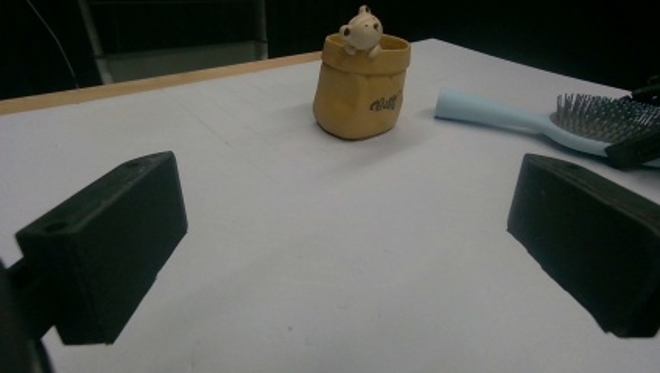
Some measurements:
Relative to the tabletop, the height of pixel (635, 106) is 36 millimetres.
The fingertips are 85 millimetres off the tabletop.
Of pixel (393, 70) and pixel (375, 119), pixel (393, 70) is higher.
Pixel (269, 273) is 0 millimetres above the tabletop.
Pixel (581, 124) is 21 millimetres above the tabletop.
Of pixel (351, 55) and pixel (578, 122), pixel (351, 55) is higher.
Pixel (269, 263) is 0 millimetres above the tabletop.
